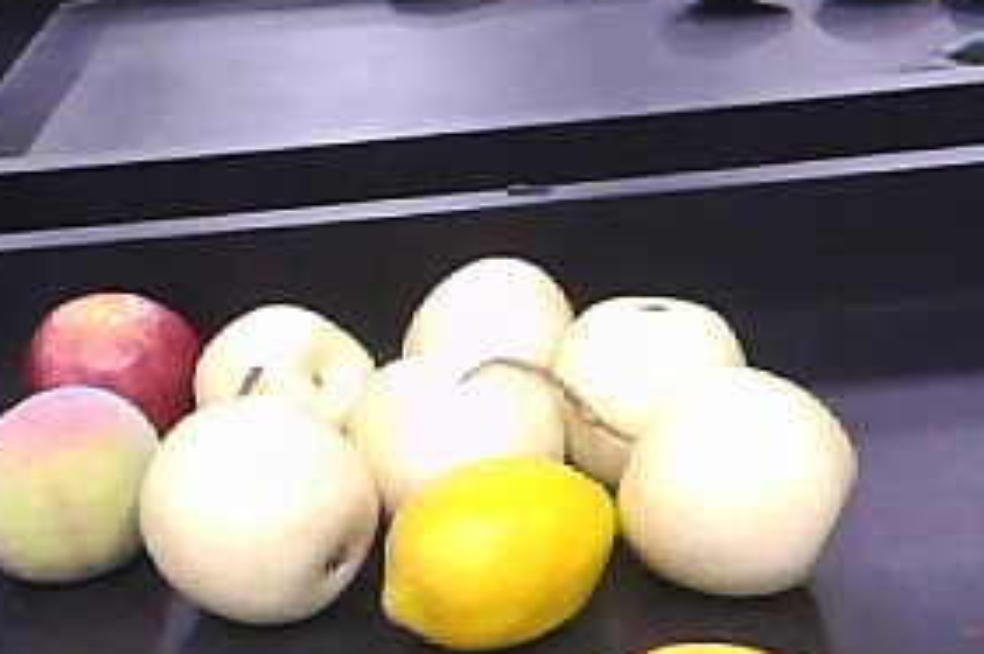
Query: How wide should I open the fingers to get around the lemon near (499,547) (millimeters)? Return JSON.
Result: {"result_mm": 78}
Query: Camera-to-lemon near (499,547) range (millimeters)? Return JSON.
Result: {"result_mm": 587}
